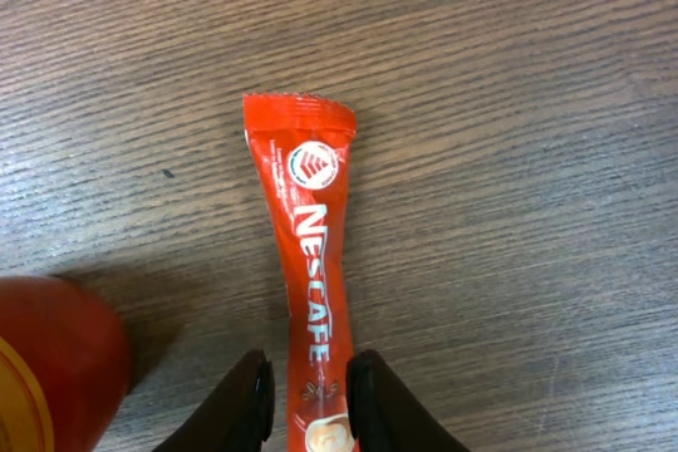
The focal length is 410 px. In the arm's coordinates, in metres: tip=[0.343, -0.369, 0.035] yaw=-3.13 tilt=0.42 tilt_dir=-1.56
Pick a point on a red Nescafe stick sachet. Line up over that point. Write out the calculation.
Red Nescafe stick sachet: at (312, 239)
Spot straight below the gripper: (311, 342)
Gap right in the image: about 0.000 m
Gap up in the image: about 0.029 m
Image right, in the arm's axes = (cos(yaw), sin(yaw)) = (cos(-3.13), sin(-3.13)) = (-1.000, -0.012)
Image up, in the arm's axes = (-sin(yaw), cos(yaw)) = (0.012, -1.000)
Move = gap right * image right + gap up * image up = 0.000 * (-1.000, -0.012) + 0.029 * (0.012, -1.000) = (0.000, -0.029) m
Target = tip + move = (0.343, -0.369) + (0.000, -0.029) = (0.343, -0.398) m
Length of the move = sqrt(0.000^2 + (-0.029)^2) = 0.029 m
Lined up already (within 0.02 m)? 0.029 >= 0.02, so no
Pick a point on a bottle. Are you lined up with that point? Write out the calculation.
Bottle: at (0, 364)
Spot straight below the gripper: (311, 342)
Gap right in the image: about -0.065 m
Gap up in the image: about 0.004 m
Image right, in the arm's axes = (cos(yaw), sin(yaw)) = (cos(-3.13), sin(-3.13)) = (-1.000, -0.012)
Image up, in the arm's axes = (-sin(yaw), cos(yaw)) = (0.012, -1.000)
Move = gap right * image right + gap up * image up = -0.065 * (-1.000, -0.012) + 0.004 * (0.012, -1.000) = (0.065, -0.003) m
Target = tip + move = (0.343, -0.369) + (0.065, -0.003) = (0.408, -0.372) m
Length of the move = sqrt(0.065^2 + (-0.003)^2) = 0.065 m
Lined up (within 0.02 m)? 0.065 >= 0.02, so no
